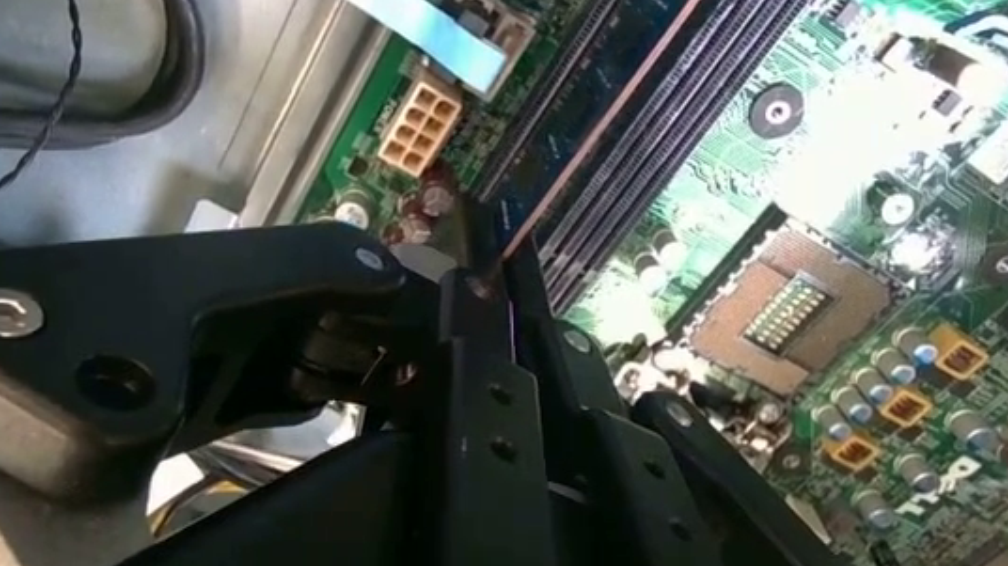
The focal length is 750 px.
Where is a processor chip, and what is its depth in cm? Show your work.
Position in the image: (798, 299)
Edge pixels: (738, 373), (841, 256)
Size in the image = √((841 − 738)² + (373 − 256)²) = 156 px
True size ≈ 3.9 cm
Depth = focal length × true size / size in the image = 750 × 3.9 / 156 = 18.8 cm
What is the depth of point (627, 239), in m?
0.177
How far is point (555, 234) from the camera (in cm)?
17.0
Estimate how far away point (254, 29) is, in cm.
16.7
